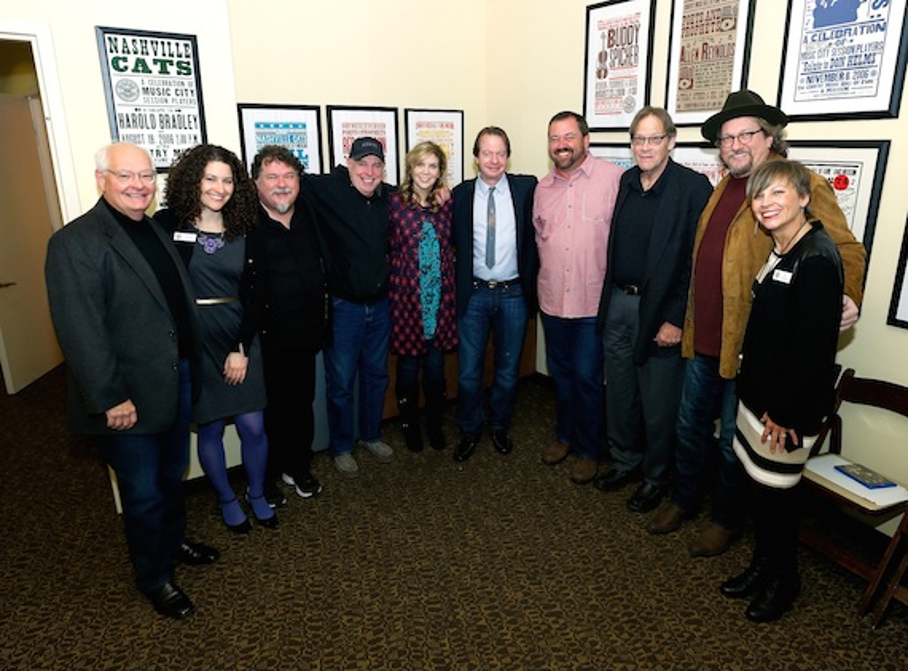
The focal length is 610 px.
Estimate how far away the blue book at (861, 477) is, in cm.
240.0
